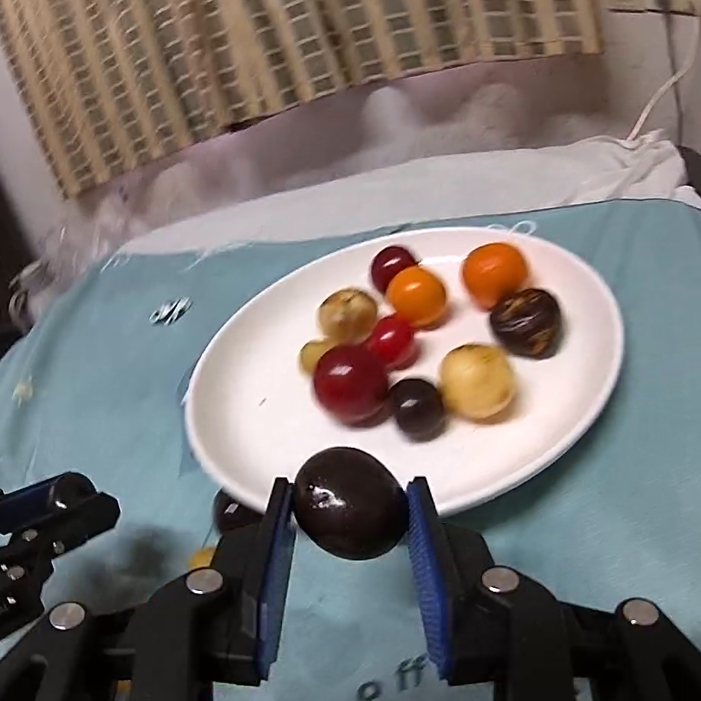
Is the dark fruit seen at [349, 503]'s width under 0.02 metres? Nope.
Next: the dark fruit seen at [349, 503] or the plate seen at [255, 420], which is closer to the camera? The dark fruit.
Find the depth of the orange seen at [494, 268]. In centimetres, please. 27.9 centimetres.
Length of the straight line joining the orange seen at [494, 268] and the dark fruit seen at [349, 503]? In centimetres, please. 21.4 centimetres.
